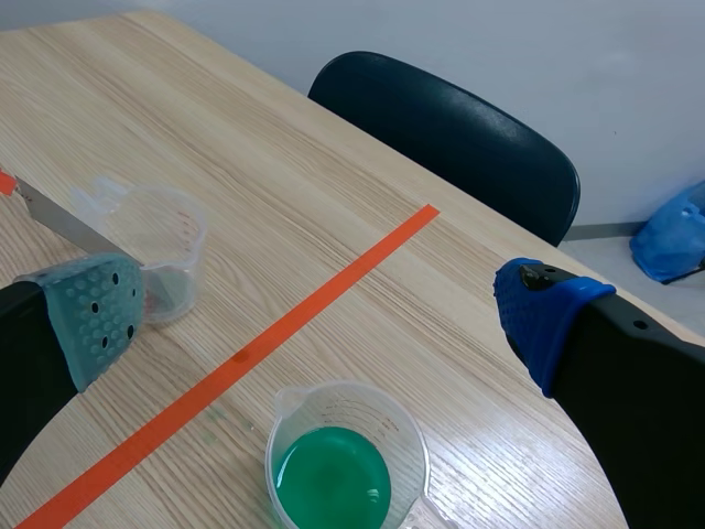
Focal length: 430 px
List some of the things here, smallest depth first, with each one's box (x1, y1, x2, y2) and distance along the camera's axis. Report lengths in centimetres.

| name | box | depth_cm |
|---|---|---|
| orange tape strip | [18, 205, 438, 529] | 27.1 |
| clear plastic measuring cup | [265, 381, 457, 529] | 27.7 |
| green liquid | [274, 427, 391, 529] | 28.9 |
| clear plastic measuring cup | [72, 176, 206, 323] | 37.6 |
| dark blue chair | [308, 52, 579, 246] | 58.7 |
| blue plastic bag | [630, 182, 705, 281] | 157.9 |

